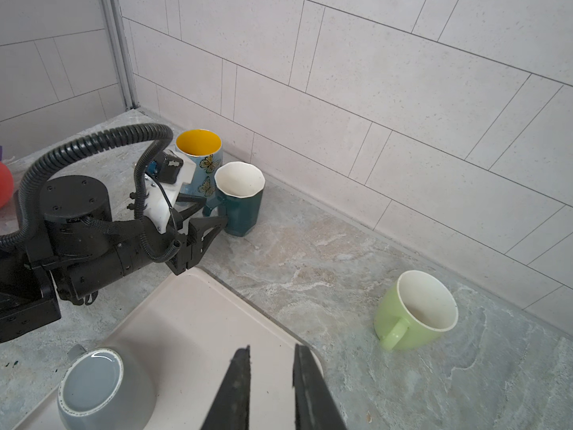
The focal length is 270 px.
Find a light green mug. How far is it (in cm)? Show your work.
Location: (424, 305)
Edge pixels: (374, 328), (448, 291)
Size in the image = √((448 − 374)² + (328 − 291)²) = 83 px
True size ≈ 11.6 cm
Distance = focal length × true size / size in the image = 270 × 11.6 / 83 = 37.7 cm
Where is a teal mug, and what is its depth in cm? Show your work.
Location: (239, 176)
Edge pixels: (215, 190), (260, 206)
Size in the image = √((260 − 215)² + (206 − 190)²) = 48 px
True size ≈ 7.7 cm
Distance = focal length × true size / size in the image = 270 × 7.7 / 48 = 43.3 cm
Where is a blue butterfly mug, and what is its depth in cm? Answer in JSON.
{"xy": [199, 143], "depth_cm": 52.4}
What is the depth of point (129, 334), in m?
0.368
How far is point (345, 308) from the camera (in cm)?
44.8
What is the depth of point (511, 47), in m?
0.345
